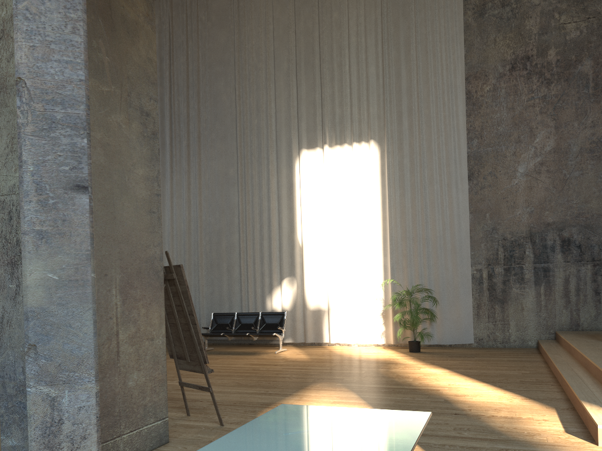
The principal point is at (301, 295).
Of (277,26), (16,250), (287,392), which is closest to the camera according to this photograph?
(16,250)

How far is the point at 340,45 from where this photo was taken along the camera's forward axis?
11.2 meters

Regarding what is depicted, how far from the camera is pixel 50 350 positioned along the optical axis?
8.26ft

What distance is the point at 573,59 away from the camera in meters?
9.80

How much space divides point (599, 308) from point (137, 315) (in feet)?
29.2

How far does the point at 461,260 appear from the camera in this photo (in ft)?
34.3

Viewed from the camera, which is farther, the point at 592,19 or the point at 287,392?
the point at 592,19

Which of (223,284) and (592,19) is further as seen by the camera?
(223,284)

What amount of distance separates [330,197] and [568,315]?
537 cm

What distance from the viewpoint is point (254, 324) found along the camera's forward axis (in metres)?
11.2

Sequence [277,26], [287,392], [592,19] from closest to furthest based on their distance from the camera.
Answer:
1. [287,392]
2. [592,19]
3. [277,26]

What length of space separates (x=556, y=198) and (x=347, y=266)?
430cm

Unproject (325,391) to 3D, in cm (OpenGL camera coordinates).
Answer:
(30, -120, -641)

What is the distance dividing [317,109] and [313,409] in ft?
31.6

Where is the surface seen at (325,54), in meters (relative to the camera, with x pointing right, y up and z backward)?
(0.55, 5.30, -11.38)

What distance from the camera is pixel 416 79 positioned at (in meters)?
10.7

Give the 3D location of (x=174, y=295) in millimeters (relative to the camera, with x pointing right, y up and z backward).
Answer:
(-1192, 2, -4860)

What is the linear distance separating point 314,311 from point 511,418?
6963 mm

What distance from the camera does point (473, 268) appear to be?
10517 millimetres

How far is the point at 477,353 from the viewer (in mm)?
9637

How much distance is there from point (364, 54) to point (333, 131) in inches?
67.8

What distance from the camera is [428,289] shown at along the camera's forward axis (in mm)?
9853
